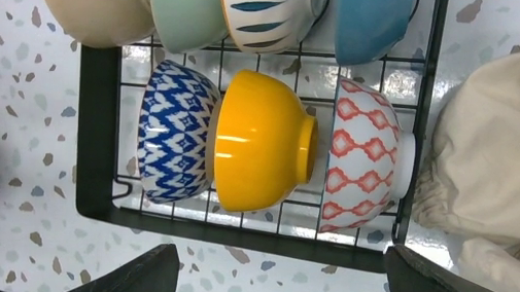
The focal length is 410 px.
I need the width of the blue-white patterned bowl at x=180, y=100. Answer in inches. Use a full sentence.
The blue-white patterned bowl at x=180, y=100 has a width of 1.8 inches.
what length is the blue-white patterned bowl at x=180, y=100
Answer in inches. Use a full sentence.
The physical length of the blue-white patterned bowl at x=180, y=100 comes to roughly 4.0 inches.
What distance separates the orange-yellow bowl at x=266, y=144 from the camera? Answer in inches. Use a full sentence.
Seen from the camera, the orange-yellow bowl at x=266, y=144 lies at a depth of 10.7 inches.
How far is the reddish patterned bowl at x=373, y=154 from where the picture was taken? Answer in inches. Use a full sentence.
The camera is separated from the reddish patterned bowl at x=373, y=154 by 9.9 inches.
